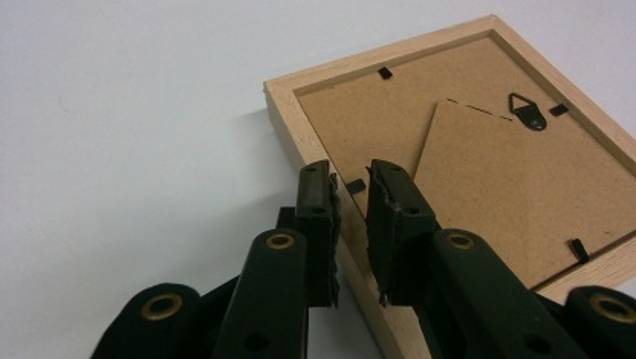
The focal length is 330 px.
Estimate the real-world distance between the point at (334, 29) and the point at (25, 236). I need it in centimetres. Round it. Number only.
18
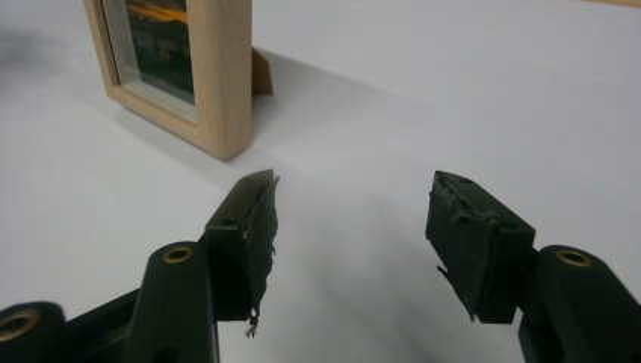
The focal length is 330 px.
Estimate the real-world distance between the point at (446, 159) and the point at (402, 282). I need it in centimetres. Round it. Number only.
8
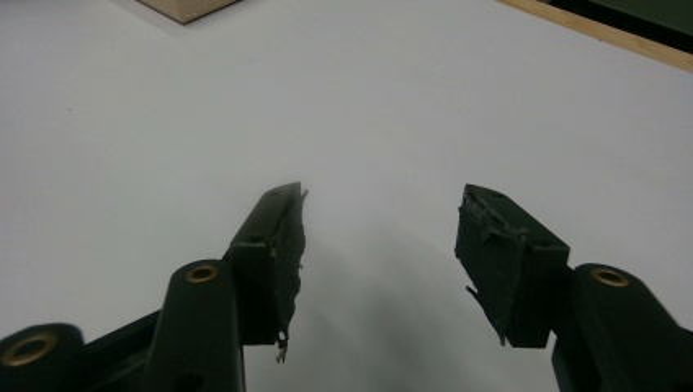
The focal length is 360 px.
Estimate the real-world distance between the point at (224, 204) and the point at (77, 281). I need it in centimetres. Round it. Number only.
7
